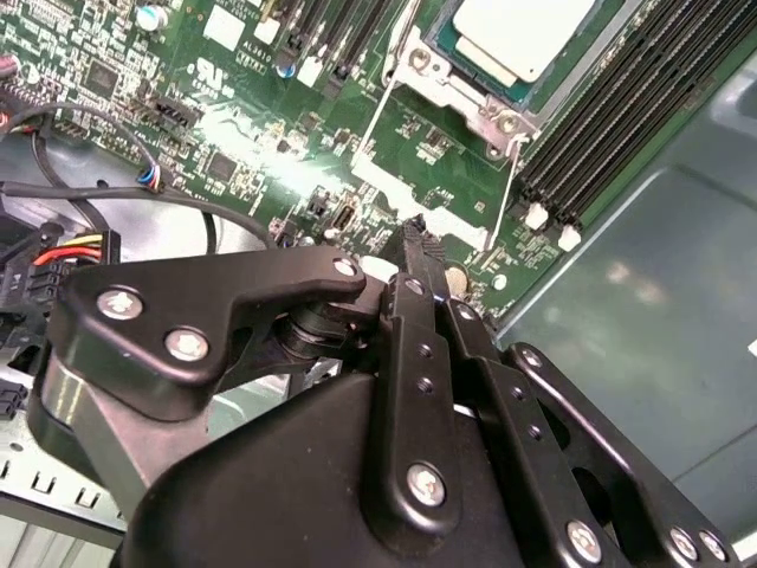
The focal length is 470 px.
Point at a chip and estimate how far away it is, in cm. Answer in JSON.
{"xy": [101, 82], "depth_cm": 19.5}
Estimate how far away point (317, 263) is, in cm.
11.1
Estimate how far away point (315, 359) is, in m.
0.112
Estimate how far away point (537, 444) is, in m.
0.082
